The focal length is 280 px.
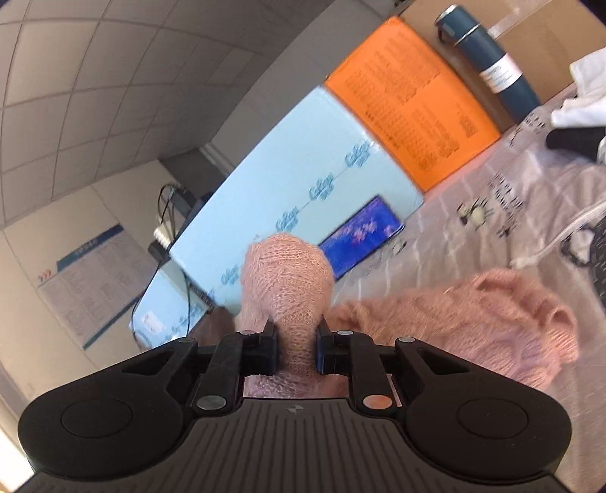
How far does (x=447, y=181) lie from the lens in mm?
434

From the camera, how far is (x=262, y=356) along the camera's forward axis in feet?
0.300

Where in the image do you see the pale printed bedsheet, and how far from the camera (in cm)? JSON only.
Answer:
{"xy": [530, 212], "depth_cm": 18.6}

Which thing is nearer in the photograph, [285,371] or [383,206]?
[285,371]

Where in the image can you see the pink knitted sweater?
[455,326]

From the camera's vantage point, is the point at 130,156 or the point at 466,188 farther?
the point at 130,156

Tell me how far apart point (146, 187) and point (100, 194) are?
0.658 m

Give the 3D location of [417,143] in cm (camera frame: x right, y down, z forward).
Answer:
(22.6, -19.7, 45.0)

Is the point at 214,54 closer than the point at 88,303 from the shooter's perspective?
No

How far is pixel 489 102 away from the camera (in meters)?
0.345

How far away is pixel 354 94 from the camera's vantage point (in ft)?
1.472

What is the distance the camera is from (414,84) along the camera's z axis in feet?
1.290

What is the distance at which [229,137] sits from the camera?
4.257 meters

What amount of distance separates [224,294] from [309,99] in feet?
1.395

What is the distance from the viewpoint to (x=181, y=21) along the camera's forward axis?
1.639 metres

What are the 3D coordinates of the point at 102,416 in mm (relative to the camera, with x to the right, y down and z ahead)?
(-41, 35, 43)

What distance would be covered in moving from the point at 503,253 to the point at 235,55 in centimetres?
360.8

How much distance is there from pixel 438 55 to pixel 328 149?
0.266m

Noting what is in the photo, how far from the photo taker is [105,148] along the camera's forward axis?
232.5 cm
